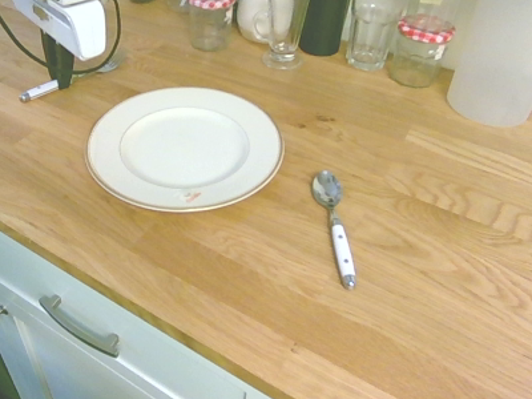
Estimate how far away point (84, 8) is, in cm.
66.7
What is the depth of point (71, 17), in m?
0.660
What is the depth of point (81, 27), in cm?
66.8
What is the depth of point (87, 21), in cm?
67.1
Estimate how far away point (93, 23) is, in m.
0.678
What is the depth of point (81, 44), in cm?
67.9
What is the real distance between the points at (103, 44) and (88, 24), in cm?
3.8
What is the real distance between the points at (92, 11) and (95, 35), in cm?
3.1
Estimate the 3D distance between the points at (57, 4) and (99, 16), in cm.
5.3
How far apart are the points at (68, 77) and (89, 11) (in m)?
0.158
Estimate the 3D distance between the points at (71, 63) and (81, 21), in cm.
12.8
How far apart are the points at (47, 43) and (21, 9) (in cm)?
6.4
